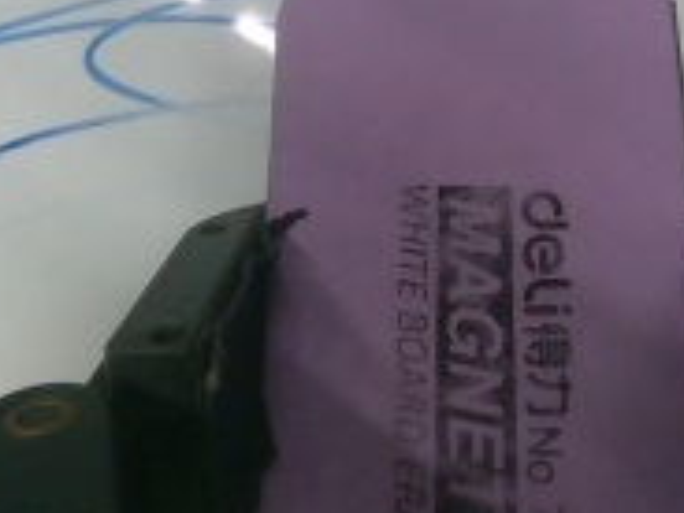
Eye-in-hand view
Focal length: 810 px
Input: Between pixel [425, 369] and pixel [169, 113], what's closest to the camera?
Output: pixel [425, 369]
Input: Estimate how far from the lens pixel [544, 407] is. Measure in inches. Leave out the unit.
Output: 3.2
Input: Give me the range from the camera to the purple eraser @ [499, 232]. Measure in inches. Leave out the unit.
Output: 3.3
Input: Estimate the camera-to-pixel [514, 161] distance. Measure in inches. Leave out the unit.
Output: 3.4
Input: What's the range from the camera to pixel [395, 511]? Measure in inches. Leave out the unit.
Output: 3.2
